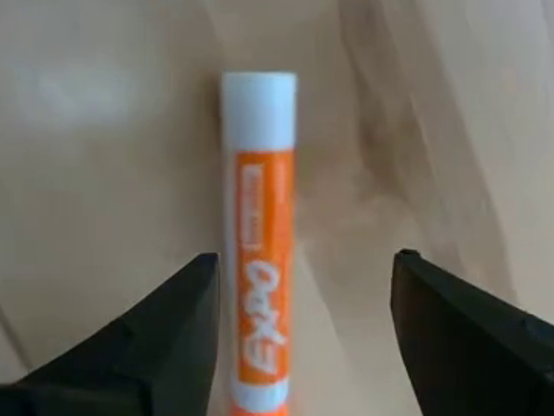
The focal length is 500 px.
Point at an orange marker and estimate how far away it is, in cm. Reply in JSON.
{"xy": [257, 91], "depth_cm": 12.2}
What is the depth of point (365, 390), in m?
0.163
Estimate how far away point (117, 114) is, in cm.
13.3
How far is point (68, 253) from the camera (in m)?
0.140
